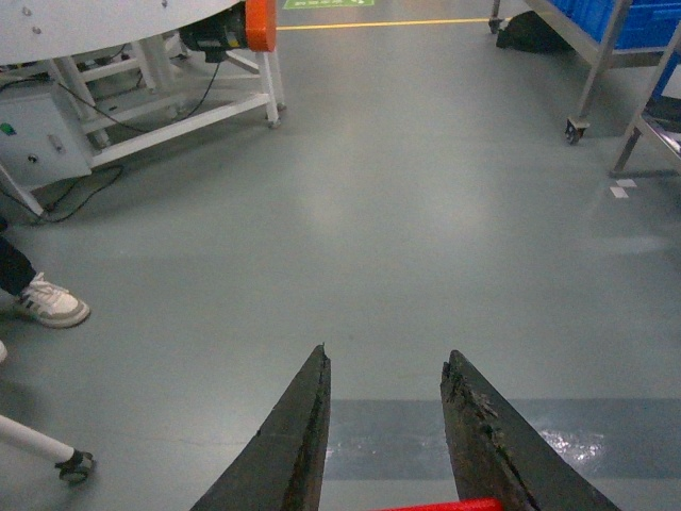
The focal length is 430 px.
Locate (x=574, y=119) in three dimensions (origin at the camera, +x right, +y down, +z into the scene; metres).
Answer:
(0.990, -0.644, 1.843)

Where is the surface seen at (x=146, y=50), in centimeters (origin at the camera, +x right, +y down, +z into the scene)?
(-93.2, -100.7, 196.0)

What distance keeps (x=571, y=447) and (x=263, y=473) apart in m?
1.154

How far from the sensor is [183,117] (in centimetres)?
218.4

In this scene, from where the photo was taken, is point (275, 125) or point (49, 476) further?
point (275, 125)

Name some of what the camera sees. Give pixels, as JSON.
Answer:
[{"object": "red block", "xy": [442, 505]}]

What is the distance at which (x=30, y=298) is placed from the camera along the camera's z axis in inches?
51.39

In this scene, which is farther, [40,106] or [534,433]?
[40,106]

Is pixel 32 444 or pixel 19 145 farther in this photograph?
pixel 19 145

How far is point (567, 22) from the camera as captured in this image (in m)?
1.910

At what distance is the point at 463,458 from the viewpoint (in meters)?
0.085

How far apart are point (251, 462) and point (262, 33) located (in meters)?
1.893

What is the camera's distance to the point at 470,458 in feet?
0.273

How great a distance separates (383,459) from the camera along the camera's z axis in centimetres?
100.5

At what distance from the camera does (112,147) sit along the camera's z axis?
5.699 ft

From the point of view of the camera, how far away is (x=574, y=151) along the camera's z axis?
1860 millimetres

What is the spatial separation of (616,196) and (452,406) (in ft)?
6.148

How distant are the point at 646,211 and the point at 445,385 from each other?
1.841m
